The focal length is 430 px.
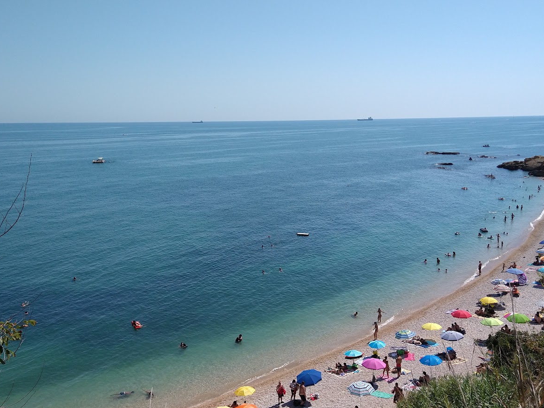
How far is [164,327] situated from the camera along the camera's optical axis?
2980cm

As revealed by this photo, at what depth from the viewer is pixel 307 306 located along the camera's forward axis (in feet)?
109

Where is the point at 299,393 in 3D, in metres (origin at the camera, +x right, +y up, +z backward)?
(1.45, -10.08, -22.25)

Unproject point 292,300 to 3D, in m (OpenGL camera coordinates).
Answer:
(1.68, -7.84, -34.08)

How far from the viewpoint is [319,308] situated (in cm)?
3319

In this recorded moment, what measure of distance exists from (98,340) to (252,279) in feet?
45.6

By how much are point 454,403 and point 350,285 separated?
24069 mm

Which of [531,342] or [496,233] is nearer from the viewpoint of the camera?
[531,342]

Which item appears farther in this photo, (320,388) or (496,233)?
(496,233)

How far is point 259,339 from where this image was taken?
28.8 meters

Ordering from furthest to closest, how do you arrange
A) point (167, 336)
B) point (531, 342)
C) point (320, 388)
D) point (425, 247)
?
point (425, 247)
point (167, 336)
point (320, 388)
point (531, 342)

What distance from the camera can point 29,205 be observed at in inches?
2520

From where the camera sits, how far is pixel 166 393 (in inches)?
922

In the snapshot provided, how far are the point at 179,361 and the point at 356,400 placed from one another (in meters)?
11.3

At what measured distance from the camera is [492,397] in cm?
1117

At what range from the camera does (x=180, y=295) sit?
34411 millimetres

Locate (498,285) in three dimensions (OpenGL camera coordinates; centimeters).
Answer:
(1871, -676, -3471)

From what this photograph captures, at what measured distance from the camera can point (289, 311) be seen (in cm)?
3240

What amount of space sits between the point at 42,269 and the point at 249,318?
20.7 meters

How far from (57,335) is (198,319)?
9364 millimetres

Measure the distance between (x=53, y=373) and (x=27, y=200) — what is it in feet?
165

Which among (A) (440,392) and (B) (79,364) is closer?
(A) (440,392)

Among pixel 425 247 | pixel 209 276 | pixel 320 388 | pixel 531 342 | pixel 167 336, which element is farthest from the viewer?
pixel 425 247
